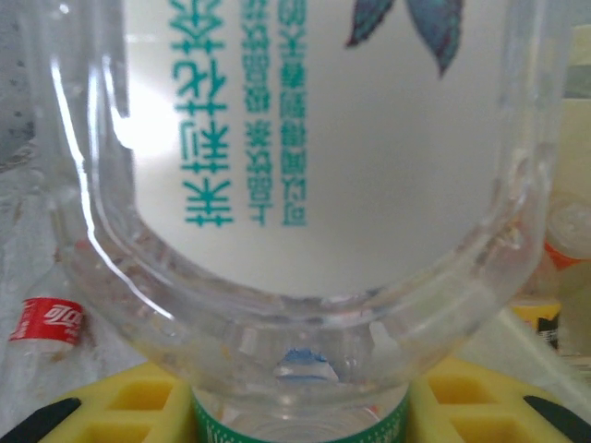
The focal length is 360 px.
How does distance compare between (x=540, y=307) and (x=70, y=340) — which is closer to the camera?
(x=540, y=307)

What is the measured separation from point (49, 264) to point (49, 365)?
13.8cm

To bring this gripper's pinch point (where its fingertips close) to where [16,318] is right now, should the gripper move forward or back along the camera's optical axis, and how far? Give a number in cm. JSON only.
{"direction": "forward", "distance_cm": 35.5}

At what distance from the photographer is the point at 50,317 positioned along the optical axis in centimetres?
39.0

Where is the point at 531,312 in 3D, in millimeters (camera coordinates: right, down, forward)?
(180, 69, 273)

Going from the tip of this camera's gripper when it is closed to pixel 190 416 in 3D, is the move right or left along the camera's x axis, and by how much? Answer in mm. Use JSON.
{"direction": "left", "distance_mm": 19}

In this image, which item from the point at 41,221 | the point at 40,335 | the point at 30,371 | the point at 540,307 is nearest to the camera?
the point at 540,307

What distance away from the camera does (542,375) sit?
0.122 meters

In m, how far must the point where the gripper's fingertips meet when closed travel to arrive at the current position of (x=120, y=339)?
0.411

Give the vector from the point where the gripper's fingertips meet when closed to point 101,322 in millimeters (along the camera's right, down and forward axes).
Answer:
(-243, 89, 349)

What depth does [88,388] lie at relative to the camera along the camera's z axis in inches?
2.66

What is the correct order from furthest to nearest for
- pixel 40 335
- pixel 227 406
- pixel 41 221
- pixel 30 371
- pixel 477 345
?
1. pixel 41 221
2. pixel 30 371
3. pixel 40 335
4. pixel 477 345
5. pixel 227 406

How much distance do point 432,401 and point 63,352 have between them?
1.599 ft

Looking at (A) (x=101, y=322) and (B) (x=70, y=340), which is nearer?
(B) (x=70, y=340)

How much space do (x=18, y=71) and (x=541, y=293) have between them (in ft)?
2.630

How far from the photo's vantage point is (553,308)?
10.90 inches

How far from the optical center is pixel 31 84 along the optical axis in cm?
59.6

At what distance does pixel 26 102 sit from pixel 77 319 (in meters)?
0.455

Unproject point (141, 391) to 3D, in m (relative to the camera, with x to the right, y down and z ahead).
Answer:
(-0.029, 0.032, 0.067)

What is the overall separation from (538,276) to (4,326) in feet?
1.924

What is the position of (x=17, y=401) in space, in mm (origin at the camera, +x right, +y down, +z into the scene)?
(-312, 201, 399)

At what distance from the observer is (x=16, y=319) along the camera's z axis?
0.448 meters

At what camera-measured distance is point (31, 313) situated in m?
0.387

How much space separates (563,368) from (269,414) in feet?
0.389

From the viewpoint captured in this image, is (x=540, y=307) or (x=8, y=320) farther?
(x=8, y=320)

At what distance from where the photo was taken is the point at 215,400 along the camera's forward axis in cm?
6.1

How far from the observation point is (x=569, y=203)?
0.323 meters
